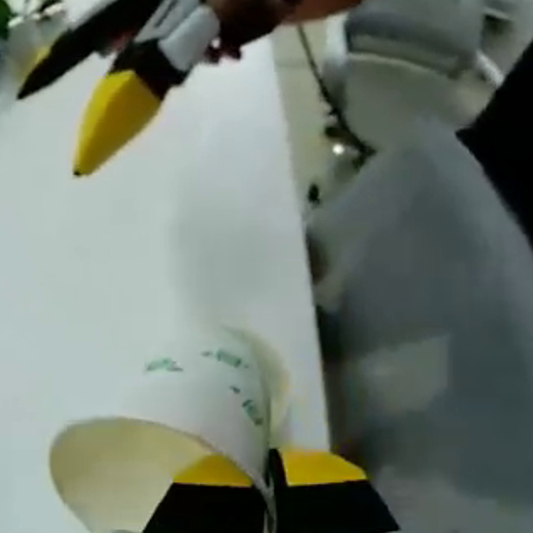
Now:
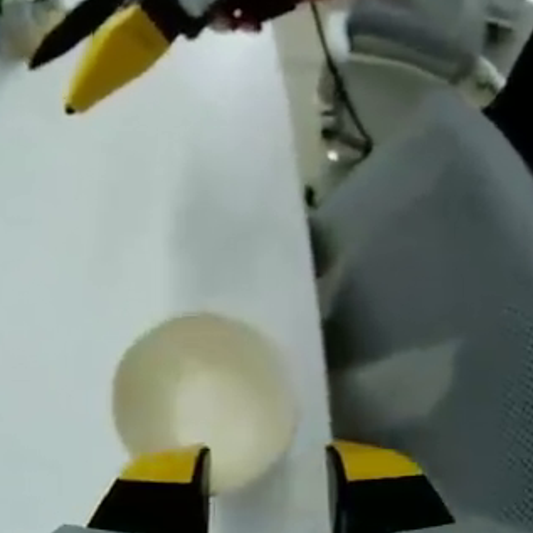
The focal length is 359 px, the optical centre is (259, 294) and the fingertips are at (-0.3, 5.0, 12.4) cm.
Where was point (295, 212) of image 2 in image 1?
[292, 224]
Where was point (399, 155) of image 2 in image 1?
[387, 173]
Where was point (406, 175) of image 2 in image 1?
[393, 193]
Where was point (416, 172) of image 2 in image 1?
[401, 191]
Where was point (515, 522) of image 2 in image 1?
[510, 503]
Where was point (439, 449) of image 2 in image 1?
[436, 437]
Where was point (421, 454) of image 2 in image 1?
[417, 442]
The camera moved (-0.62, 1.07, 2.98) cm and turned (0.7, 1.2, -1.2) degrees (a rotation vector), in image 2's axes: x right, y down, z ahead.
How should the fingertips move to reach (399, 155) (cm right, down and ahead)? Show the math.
Match in image 1: (387, 173)
Lens distortion: too large to triangulate
Depth by eye: about 21.5 cm
Right of the camera: about 9.4 cm
Down from the camera: about -9.3 cm
Offset = (right, down, depth) - fingertips = (9.4, -9.3, 21.5) - (-0.3, 5.0, 12.4) = (9.7, -14.3, 9.1) cm
Would the fingertips close on that exact spot? no
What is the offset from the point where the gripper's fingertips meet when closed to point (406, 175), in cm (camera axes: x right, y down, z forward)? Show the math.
Match in image 1: (393, 193)
Lens distortion: too large to triangulate
Depth by eye: about 21.2 cm
Right of the camera: about 9.6 cm
Down from the camera: about -7.8 cm
Offset = (right, down, depth) - fingertips = (9.6, -7.8, 21.2) - (-0.3, 5.0, 12.4) = (9.9, -12.8, 8.8) cm
Would the fingertips close on that exact spot? no
